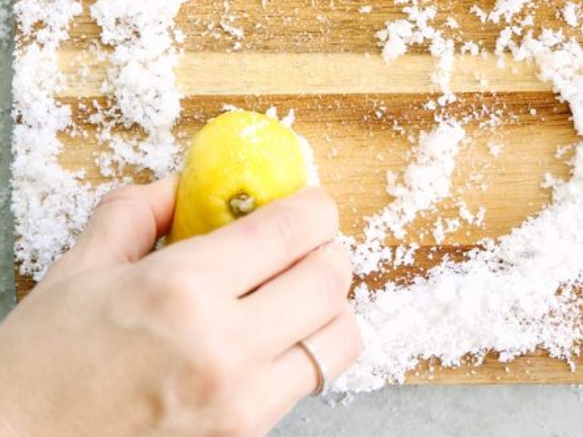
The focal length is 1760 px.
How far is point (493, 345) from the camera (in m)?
0.659
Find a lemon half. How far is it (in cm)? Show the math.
Pixel: (237, 171)
Edges: (169, 231), (295, 131)
Apparent span = sqrt((295 - 169)**2 + (231 - 131)**2) = 161 px
Actual span ~ 5.7 cm
Distance from the camera = focal length * actual span / apparent span = 1760 * 5.7 / 161 = 62.3 cm
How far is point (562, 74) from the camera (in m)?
0.667
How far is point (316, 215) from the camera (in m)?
0.602
